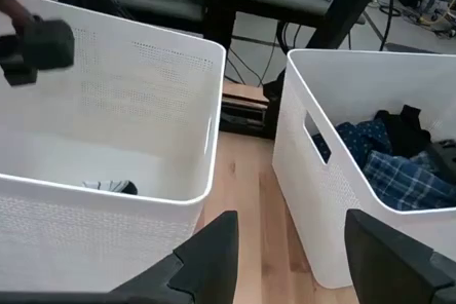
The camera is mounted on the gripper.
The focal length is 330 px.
the cloth near <410, 188> left-right relation to gripper: right
the cloth near <410, 188> forward offset from fingertips along the gripper's axis: 13.2 inches
